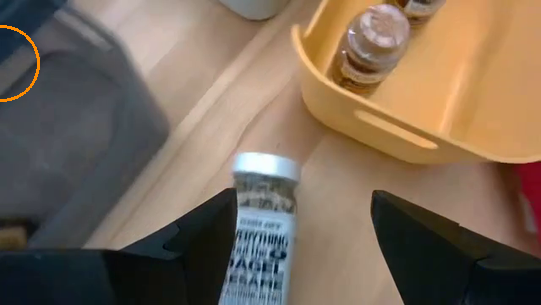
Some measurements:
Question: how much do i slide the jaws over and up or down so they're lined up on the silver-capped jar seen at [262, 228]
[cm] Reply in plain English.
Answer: Approximately 1.6 cm to the left and 3.2 cm down.

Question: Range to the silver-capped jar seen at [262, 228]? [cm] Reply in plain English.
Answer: About 14.8 cm from the camera.

